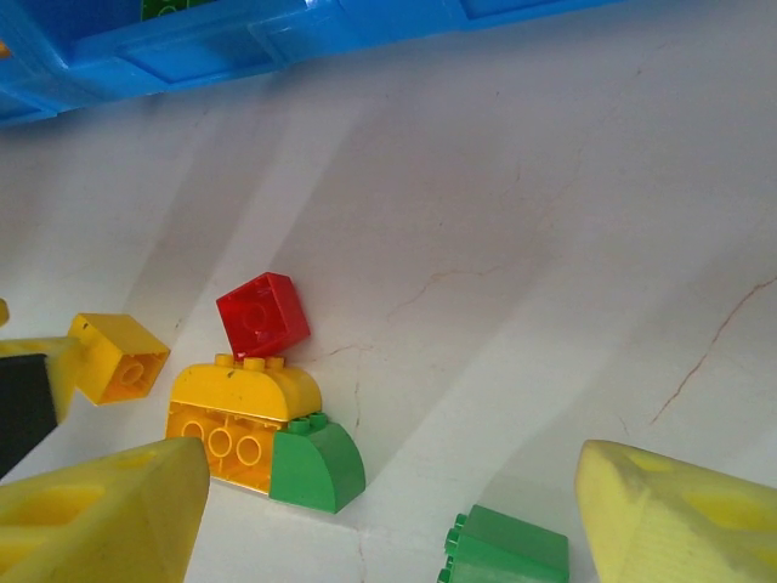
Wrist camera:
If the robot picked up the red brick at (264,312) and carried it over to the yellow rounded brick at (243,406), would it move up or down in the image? Down
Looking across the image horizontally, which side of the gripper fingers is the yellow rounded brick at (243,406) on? Left
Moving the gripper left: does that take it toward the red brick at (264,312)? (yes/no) Yes
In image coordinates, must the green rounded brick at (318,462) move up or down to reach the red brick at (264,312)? Up
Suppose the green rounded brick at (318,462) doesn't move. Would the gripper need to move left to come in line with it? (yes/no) Yes
